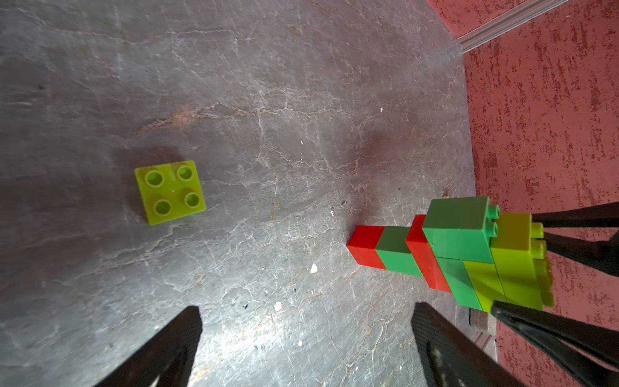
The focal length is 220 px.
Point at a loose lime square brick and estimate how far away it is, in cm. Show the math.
Pixel: (170, 192)
Edges: (163, 164), (178, 218)
Apparent size = √((178 - 163)² + (218 - 164)²) = 56 px
Physical size ≈ 3.2 cm
Distance from the camera = focal length · physical size / apparent size = 220 · 3.2 / 56 = 12.6 cm
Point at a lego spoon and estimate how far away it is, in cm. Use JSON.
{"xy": [459, 241], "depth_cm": 15.6}
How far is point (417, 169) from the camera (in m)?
0.390
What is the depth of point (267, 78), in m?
0.205
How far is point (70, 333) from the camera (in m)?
0.114
